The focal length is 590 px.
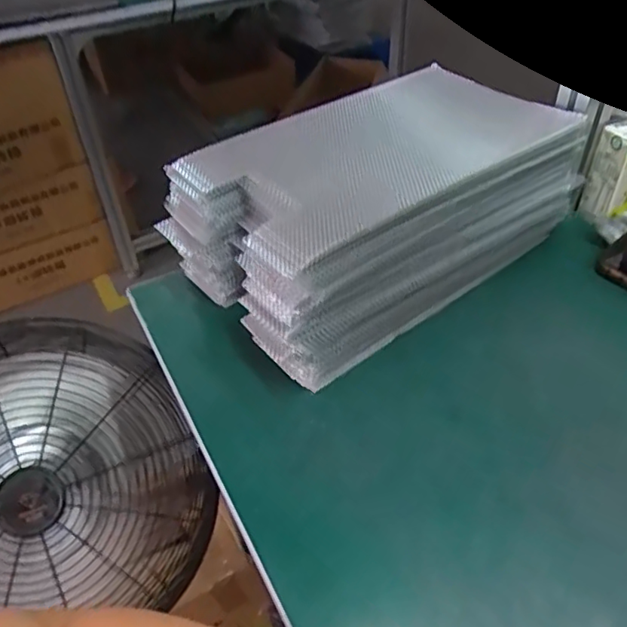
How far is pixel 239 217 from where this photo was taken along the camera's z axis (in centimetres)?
53.8

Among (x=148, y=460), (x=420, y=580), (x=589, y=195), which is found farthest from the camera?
(x=148, y=460)

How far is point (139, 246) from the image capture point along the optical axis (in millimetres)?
1860

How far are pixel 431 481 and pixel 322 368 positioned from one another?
127 mm

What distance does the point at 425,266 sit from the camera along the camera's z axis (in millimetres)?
526

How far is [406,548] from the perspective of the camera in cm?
40.9

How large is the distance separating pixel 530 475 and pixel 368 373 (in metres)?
0.154

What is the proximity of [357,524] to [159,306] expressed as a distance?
0.308 meters

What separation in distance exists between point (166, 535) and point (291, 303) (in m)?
0.509

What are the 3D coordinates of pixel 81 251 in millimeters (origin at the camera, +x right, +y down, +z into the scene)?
(-661, -177, 1695)

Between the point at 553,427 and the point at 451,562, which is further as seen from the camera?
the point at 553,427

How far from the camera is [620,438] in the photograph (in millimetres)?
476

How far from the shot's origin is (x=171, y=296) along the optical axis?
618 millimetres

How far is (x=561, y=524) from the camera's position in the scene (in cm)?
42.1

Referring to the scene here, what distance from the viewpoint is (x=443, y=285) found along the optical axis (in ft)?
1.843

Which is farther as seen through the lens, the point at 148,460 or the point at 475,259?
the point at 148,460

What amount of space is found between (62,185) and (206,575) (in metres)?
1.171

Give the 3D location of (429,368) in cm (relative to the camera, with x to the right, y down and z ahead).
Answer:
(10.4, 4.9, 53.4)

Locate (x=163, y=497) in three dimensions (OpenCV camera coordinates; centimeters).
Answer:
(-20.2, 24.7, 80.1)

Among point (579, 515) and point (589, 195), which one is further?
point (589, 195)

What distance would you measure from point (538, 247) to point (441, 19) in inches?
54.06

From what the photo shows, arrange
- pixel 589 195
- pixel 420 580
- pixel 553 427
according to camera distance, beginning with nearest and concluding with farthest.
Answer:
pixel 420 580 → pixel 553 427 → pixel 589 195

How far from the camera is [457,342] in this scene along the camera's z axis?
0.560 m
